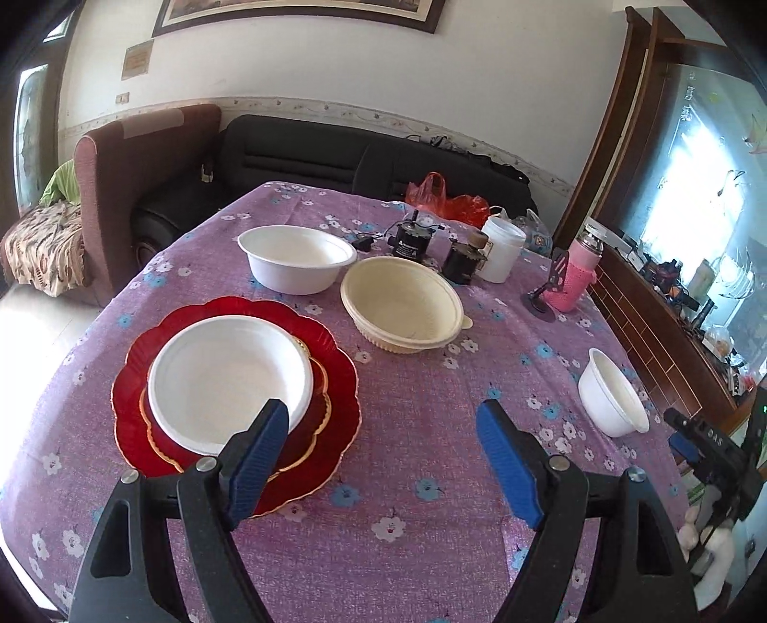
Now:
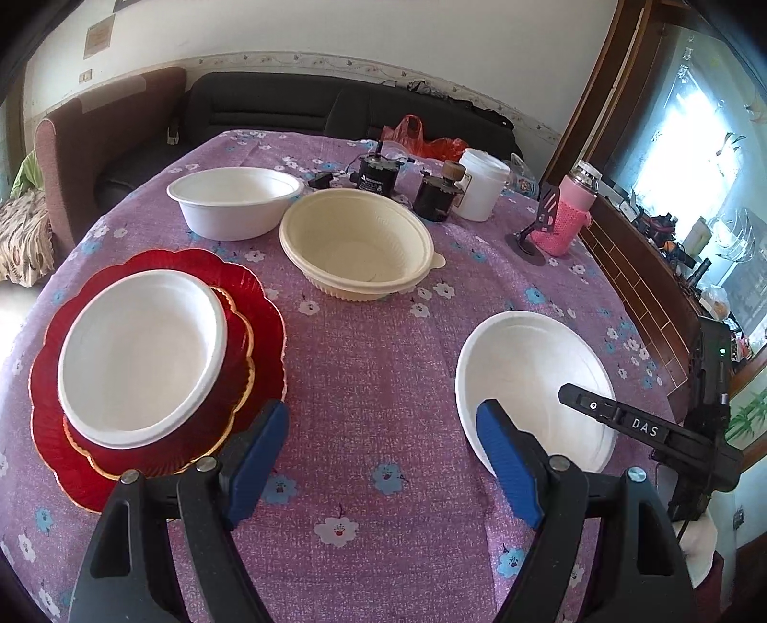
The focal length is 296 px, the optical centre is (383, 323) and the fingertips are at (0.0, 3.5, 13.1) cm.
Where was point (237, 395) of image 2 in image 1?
[318, 422]
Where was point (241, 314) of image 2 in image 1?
[315, 358]
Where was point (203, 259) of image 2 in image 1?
[279, 311]
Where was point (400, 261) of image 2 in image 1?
[435, 322]
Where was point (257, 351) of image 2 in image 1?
[331, 389]
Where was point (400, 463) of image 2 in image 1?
[438, 478]
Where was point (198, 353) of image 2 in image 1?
[278, 388]
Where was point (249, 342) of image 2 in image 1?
[324, 382]
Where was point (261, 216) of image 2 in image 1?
[322, 277]
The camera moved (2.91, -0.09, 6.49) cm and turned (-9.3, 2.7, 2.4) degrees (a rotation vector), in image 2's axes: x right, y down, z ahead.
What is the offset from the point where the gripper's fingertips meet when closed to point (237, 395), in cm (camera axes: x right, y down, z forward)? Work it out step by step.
Same point in image 1: (318, 422)
Lens distortion: too large to triangulate
Depth by eye ≈ 15.8 cm
Right of the camera ≈ -8.7 cm
Down from the camera ≈ 4.3 cm
Offset = (right, down, depth) − fingertips = (-8.7, 4.3, 15.8) − (0.0, 3.5, 13.1) = (-8.7, 0.8, 2.7) cm
Between the fingers? no
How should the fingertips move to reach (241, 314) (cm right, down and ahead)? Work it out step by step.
Same point in image 1: (315, 358)
Lens distortion: too large to triangulate
Depth by eye ≈ 19.6 cm
Right of the camera ≈ -10.2 cm
Down from the camera ≈ -0.7 cm
Offset = (right, down, depth) − fingertips = (-10.2, -0.7, 19.6) − (0.0, 3.5, 13.1) = (-10.2, -4.2, 6.5) cm
Between the fingers? no
